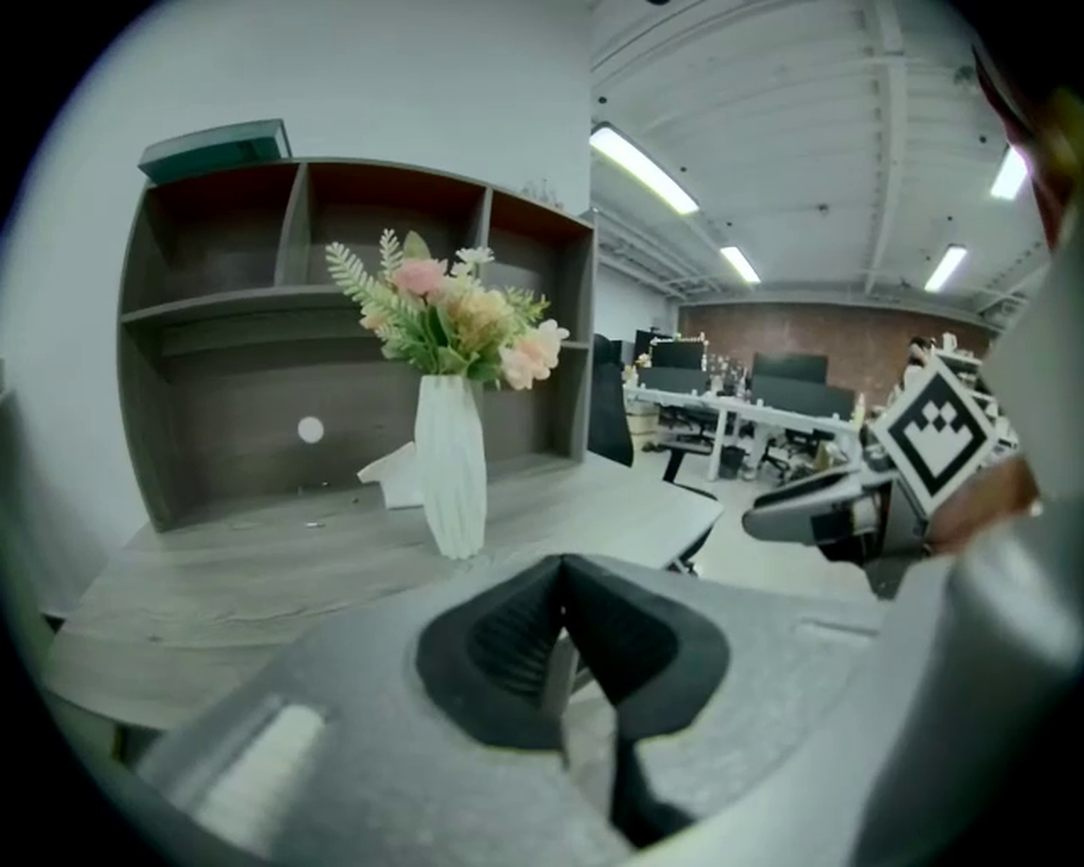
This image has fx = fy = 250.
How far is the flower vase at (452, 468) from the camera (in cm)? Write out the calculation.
Actual size ≈ 7.1 cm
Endpoints: (417, 468), (486, 468)
Size in pixels = 486 - 417 = 69 px
Depth = focal length × actual size / size in pixels = 250 × 7.1 / 69 = 25.7 cm
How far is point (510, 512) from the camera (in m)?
0.39
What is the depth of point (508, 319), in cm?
23.7
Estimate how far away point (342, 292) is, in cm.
27.2
